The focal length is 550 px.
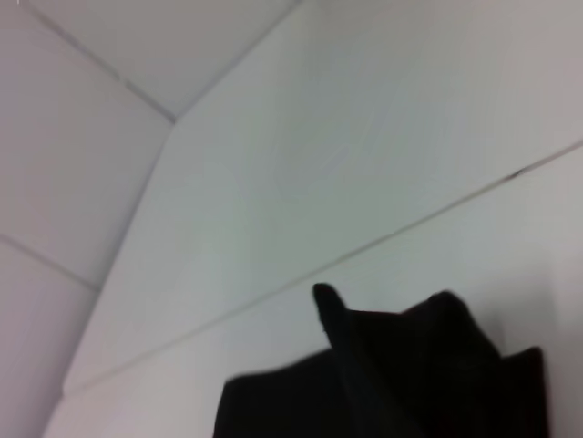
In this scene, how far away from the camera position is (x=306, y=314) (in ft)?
1.416

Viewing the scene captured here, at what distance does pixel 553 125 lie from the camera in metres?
0.340

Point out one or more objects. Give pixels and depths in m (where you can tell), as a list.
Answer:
- black shirt [400, 375]
- white table [383, 145]: 0.479 m

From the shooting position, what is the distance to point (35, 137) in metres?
0.948

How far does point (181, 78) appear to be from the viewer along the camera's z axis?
3.517ft

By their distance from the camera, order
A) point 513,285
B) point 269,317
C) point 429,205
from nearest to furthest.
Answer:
point 513,285 → point 429,205 → point 269,317

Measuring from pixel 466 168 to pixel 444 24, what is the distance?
19.8 cm

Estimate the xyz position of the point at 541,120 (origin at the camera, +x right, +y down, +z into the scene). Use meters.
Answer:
(0.153, -0.062, 0.350)

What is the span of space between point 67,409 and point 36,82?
22.48 inches

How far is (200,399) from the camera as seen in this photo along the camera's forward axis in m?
0.487

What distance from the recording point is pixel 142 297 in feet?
2.449

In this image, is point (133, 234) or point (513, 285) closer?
point (513, 285)

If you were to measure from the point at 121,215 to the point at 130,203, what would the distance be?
0.032m

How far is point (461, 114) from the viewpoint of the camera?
41.7 centimetres

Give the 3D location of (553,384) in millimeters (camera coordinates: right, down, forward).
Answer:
(116, 75, 253)

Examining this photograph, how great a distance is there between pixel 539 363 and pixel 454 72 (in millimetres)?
274

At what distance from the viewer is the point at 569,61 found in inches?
14.18

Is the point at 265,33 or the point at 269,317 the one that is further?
the point at 265,33
